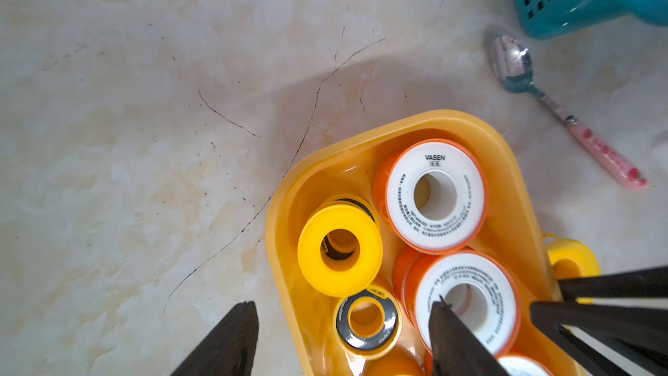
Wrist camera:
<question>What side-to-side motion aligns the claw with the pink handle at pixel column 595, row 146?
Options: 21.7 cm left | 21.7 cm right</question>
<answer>21.7 cm right</answer>
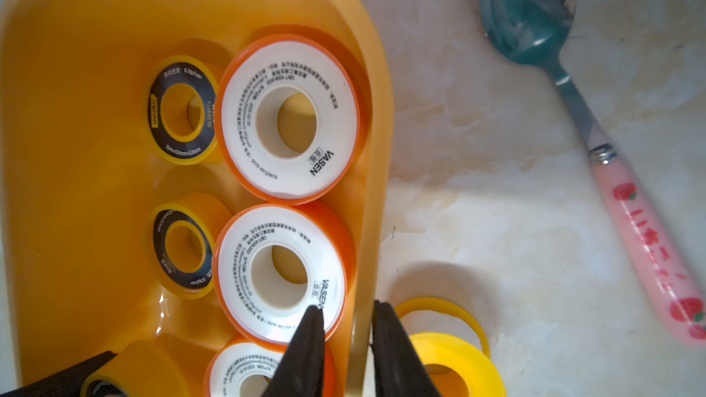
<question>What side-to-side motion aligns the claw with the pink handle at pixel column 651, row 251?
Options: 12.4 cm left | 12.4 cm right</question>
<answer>12.4 cm right</answer>
